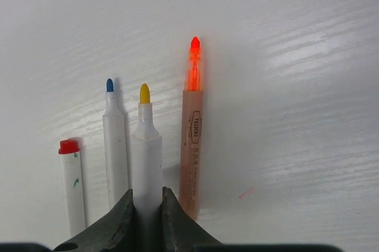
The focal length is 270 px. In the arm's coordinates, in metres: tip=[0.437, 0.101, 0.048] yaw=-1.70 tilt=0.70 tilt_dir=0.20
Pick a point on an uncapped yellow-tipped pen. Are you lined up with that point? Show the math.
Uncapped yellow-tipped pen: pixel (147, 151)
Spot straight below the gripper: (159, 184)
Offset right in the image ≈ 0.009 m, ignoring height (the point only appears left of the landing spot because of the viewpoint)
Offset up in the image ≈ 0.030 m
Image right, in the arm's axes = (cos(yaw), sin(yaw)) = (cos(-1.70), sin(-1.70)) = (-0.129, -0.992)
Image up, in the arm's axes = (-sin(yaw), cos(yaw)) = (0.992, -0.129)
Move = offset right × image right + offset up × image up = 0.009 × (-0.129, -0.992) + 0.030 × (0.992, -0.129) = (0.029, -0.013) m
New position = tip + move = (0.437, 0.101) + (0.029, -0.013) = (0.466, 0.088) m
Length of the move = √(0.029² + (-0.013)²) = 0.032 m
Lined up (within 0.02 m)? 0.032 ≥ 0.02, so no
